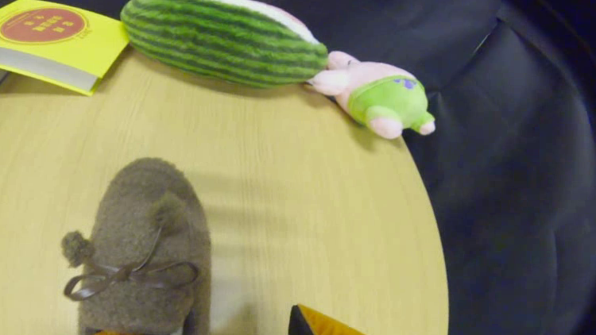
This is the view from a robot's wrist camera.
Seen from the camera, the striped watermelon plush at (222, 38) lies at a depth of 24.5 centimeters.
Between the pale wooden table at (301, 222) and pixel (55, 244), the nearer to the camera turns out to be pixel (55, 244).
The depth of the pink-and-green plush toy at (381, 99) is 34.3 centimeters.
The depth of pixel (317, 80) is 35.9 centimeters.
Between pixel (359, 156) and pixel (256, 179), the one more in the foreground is pixel (256, 179).
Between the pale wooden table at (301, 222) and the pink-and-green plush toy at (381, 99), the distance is 23.0 centimeters.
